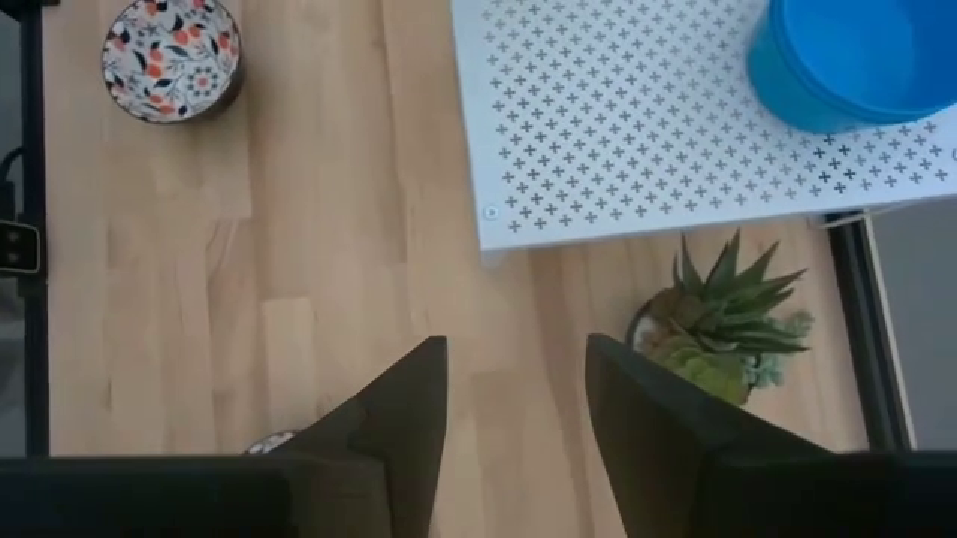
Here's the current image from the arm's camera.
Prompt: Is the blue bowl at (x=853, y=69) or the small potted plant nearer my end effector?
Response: Nearer: the small potted plant

